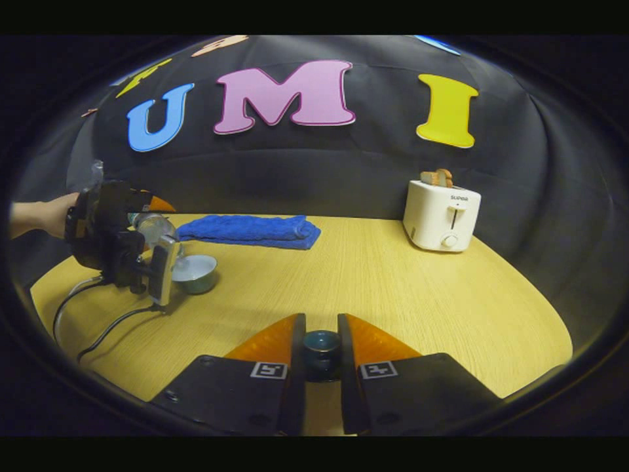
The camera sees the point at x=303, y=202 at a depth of 0.601 metres.
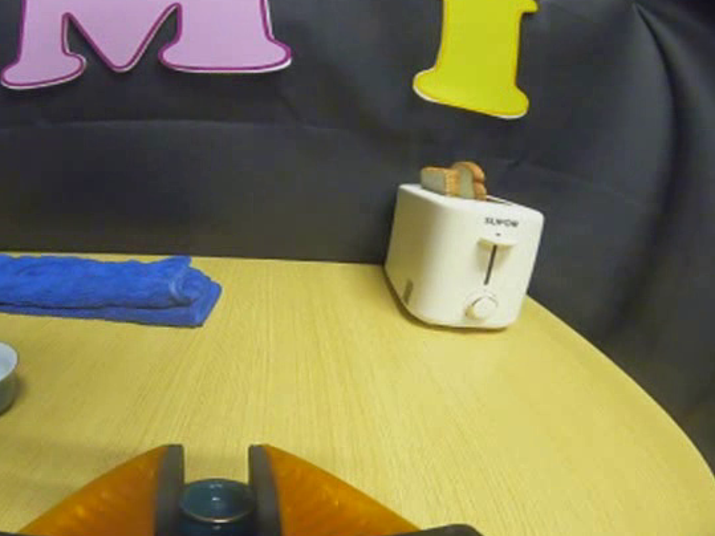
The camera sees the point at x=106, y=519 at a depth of 0.070 metres.
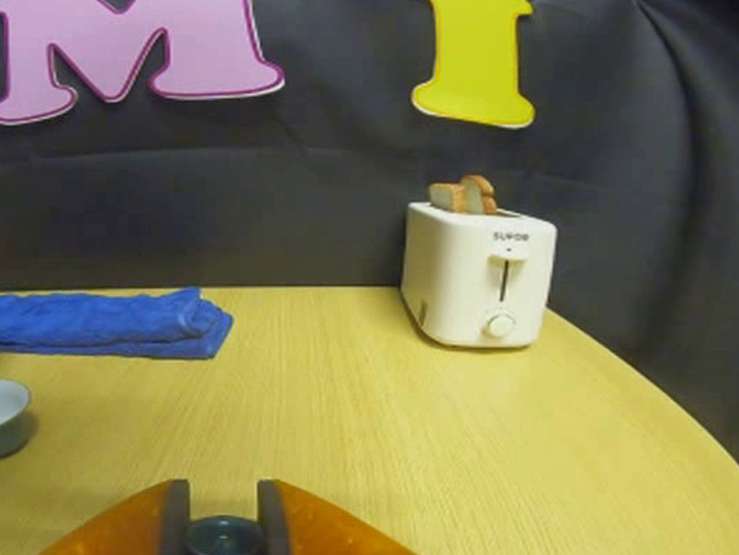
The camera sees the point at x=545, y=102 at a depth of 0.568 metres.
